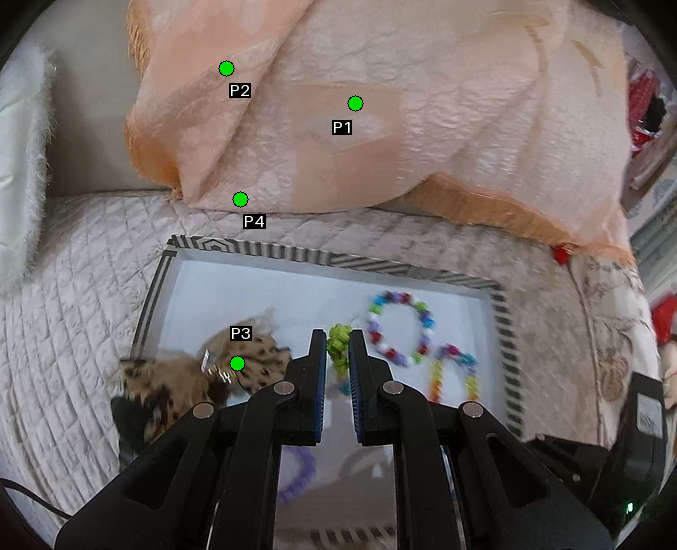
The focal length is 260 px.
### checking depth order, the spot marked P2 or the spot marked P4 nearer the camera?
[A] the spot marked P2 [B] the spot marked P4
A

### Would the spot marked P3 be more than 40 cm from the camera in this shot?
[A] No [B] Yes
A

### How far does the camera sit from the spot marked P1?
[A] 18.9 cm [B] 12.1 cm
A

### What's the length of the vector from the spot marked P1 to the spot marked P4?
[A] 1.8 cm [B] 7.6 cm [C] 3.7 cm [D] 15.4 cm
D

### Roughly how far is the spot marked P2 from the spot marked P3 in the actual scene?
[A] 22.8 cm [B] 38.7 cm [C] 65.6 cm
A

